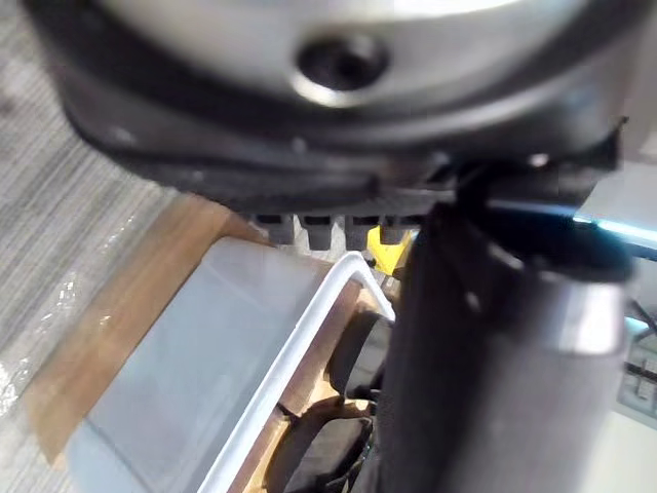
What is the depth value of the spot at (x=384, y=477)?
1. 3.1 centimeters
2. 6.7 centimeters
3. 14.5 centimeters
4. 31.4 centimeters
2.
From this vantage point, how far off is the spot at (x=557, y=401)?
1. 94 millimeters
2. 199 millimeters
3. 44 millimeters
3.
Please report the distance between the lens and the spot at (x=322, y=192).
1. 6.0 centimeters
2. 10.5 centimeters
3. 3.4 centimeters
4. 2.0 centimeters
1.
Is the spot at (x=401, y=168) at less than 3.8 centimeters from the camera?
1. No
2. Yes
1.
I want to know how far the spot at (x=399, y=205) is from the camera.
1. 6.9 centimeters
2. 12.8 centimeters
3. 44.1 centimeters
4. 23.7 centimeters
1.
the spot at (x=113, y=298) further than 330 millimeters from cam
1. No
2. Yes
2.
